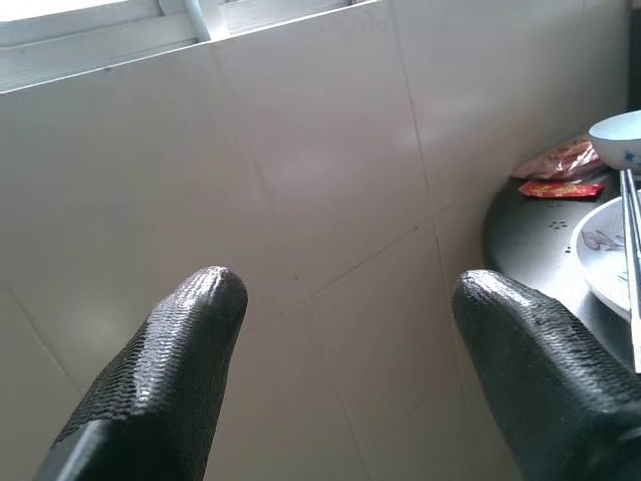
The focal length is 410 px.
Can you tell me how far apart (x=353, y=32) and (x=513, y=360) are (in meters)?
0.383

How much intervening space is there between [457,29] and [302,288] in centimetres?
34.2

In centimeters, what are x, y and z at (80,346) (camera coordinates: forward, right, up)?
(30.5, -17.8, -7.9)

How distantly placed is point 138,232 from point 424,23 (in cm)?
36.0

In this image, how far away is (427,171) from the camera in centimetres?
48.3

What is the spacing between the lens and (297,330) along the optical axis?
0.420 m

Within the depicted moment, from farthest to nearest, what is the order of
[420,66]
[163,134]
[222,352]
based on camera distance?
1. [420,66]
2. [163,134]
3. [222,352]

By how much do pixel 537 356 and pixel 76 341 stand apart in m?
0.324

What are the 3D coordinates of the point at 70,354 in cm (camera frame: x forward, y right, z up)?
(30.2, -18.4, -8.4)

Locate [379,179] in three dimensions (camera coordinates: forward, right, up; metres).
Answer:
(0.443, 0.062, 0.064)

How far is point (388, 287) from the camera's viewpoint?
483mm

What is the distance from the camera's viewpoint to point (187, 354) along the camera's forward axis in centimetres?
6.7

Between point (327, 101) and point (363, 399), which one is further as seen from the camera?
point (363, 399)

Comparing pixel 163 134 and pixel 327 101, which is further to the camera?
pixel 327 101

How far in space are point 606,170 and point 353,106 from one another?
327mm

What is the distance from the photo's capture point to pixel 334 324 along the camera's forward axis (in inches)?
17.59

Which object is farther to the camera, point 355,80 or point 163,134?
point 355,80

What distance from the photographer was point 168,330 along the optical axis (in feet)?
0.229

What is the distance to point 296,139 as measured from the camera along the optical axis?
0.375m

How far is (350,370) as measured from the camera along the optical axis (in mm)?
474

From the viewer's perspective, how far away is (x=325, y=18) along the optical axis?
14.60 inches

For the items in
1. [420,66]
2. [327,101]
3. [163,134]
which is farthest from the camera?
[420,66]

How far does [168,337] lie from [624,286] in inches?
12.95
